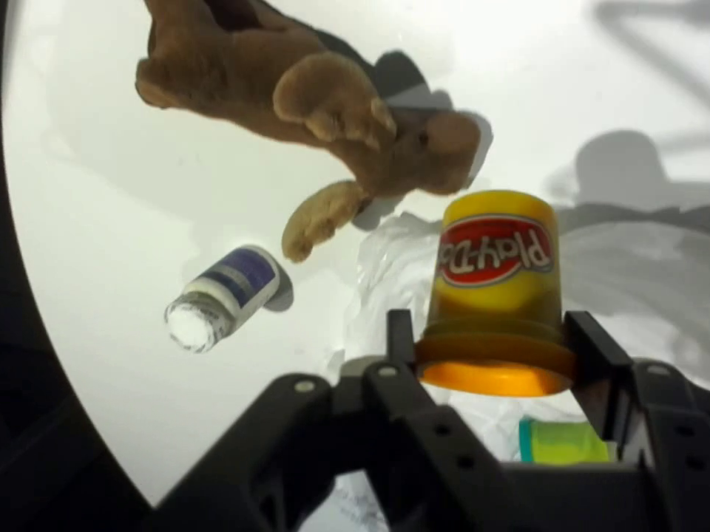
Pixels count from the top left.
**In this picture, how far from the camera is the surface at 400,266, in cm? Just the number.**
34.8

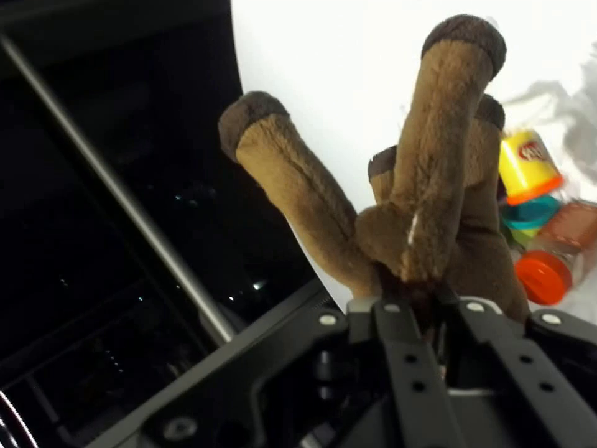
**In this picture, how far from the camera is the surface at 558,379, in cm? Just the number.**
8.8

